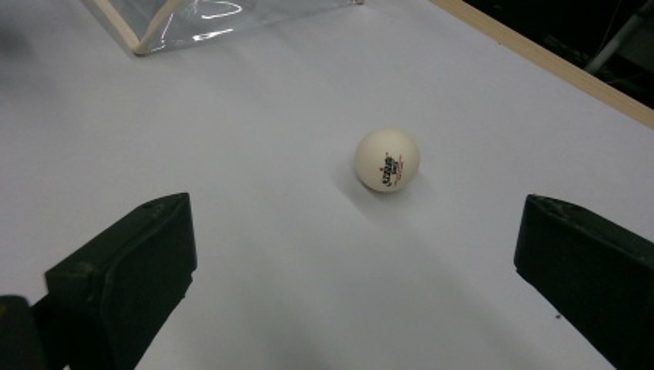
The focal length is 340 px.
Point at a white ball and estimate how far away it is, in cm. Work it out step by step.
Position in the image: (387, 159)
Endpoints: (355, 160), (418, 160)
Span in pixels = 418 - 355 = 63 px
True span ≈ 3.7 cm
Depth = focal length · true span / span in pixels = 340 · 3.7 / 63 = 20.0 cm
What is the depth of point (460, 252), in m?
0.196
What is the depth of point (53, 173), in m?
0.191
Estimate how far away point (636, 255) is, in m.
0.063
